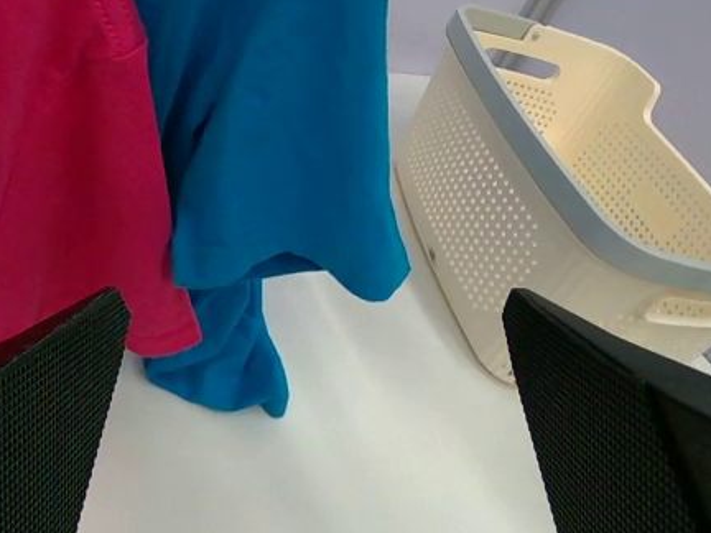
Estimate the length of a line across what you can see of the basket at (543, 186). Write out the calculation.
Real span: about 36.4 cm
Opposite edges: (429, 82), (699, 354)
Span in the image = sqrt((699 - 429)^2 + (354 - 82)^2) = 383 px
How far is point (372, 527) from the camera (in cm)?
43.2
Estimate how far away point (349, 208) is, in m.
0.29
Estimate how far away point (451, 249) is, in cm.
61.2
